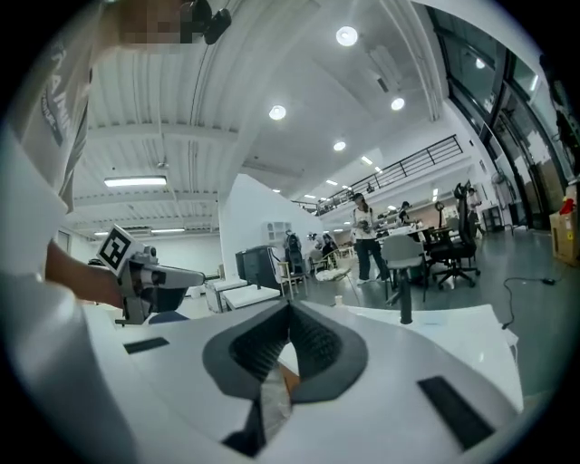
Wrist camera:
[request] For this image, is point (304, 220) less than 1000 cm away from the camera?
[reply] yes
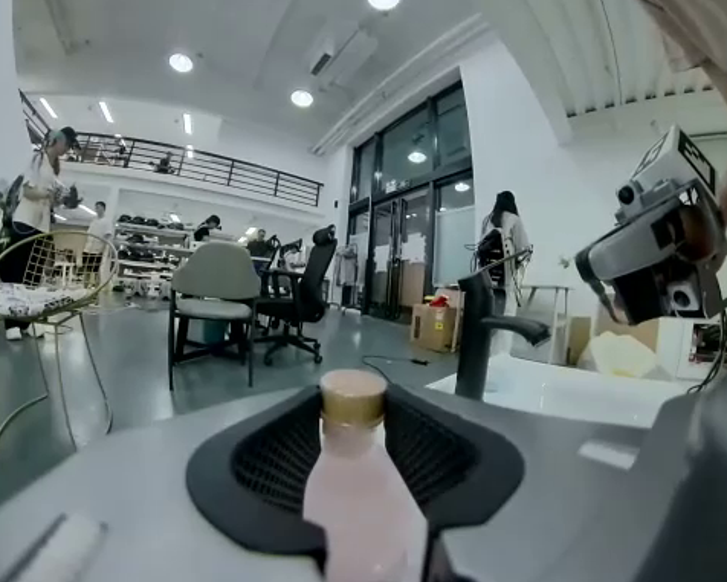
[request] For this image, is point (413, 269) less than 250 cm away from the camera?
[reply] no
